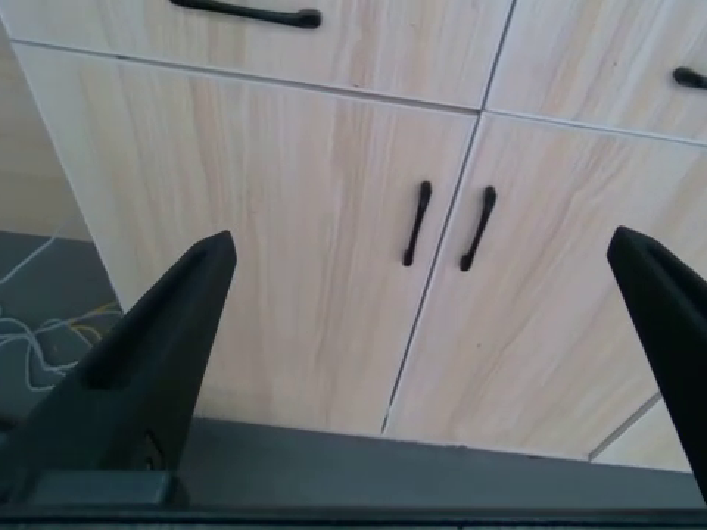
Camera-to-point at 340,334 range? 76.8 centimeters
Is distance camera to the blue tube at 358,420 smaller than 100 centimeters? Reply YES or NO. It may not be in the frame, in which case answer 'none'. none
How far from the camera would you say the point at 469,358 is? 79.1 centimeters
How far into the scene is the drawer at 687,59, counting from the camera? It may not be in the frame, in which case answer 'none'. 42.2 centimeters
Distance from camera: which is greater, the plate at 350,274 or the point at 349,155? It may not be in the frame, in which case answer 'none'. none
